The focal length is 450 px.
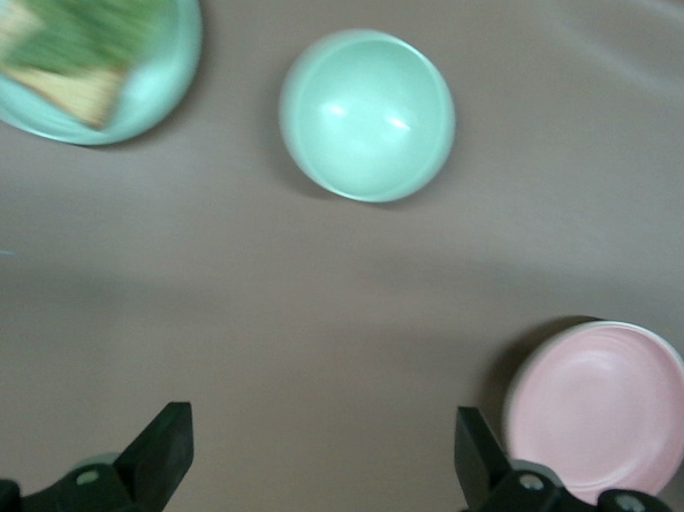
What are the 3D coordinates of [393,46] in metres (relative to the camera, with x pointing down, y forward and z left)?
(-0.174, 0.371, -0.043)

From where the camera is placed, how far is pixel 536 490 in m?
0.10

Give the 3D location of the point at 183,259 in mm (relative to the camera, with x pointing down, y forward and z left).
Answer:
(3, 421, 148)

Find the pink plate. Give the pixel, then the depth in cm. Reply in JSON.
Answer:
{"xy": [602, 407], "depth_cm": 43.5}

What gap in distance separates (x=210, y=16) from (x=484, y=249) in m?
0.33

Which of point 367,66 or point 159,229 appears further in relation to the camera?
point 159,229

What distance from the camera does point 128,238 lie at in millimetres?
416

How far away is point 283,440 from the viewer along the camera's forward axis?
1.448ft

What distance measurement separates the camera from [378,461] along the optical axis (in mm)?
448

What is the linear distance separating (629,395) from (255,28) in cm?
50.4

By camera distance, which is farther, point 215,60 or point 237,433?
point 237,433

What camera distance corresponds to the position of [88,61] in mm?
372

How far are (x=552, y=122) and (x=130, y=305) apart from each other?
43.8 cm

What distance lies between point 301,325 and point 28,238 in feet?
0.86

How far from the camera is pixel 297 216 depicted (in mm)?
422

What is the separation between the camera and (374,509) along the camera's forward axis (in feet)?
1.49

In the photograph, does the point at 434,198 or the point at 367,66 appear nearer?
the point at 367,66

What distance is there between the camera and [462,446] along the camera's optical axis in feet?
0.45
